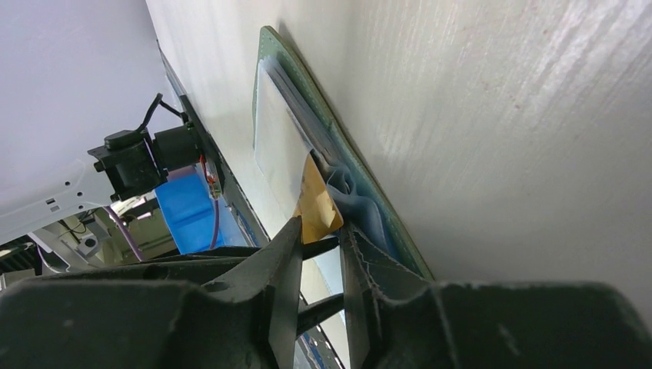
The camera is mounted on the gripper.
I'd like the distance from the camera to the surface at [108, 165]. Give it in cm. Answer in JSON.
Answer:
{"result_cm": 43.3}
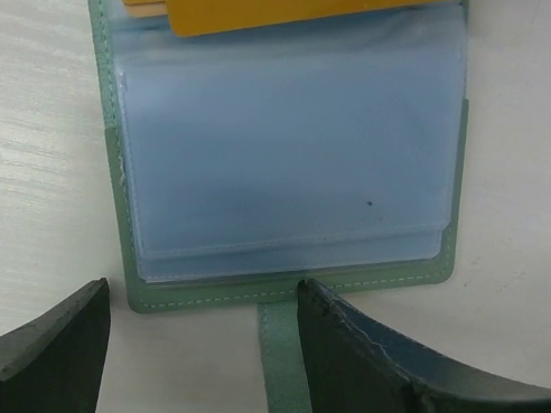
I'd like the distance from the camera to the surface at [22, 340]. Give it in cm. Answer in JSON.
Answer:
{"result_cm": 8.7}
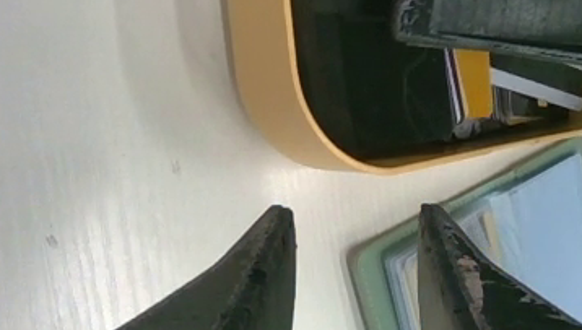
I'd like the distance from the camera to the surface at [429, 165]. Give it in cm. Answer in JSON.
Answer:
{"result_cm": 23.3}
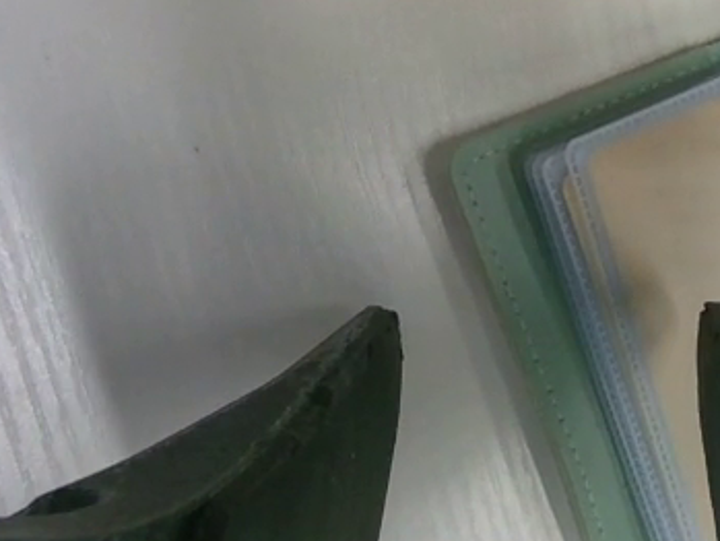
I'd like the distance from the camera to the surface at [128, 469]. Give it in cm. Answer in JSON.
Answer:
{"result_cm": 9.2}
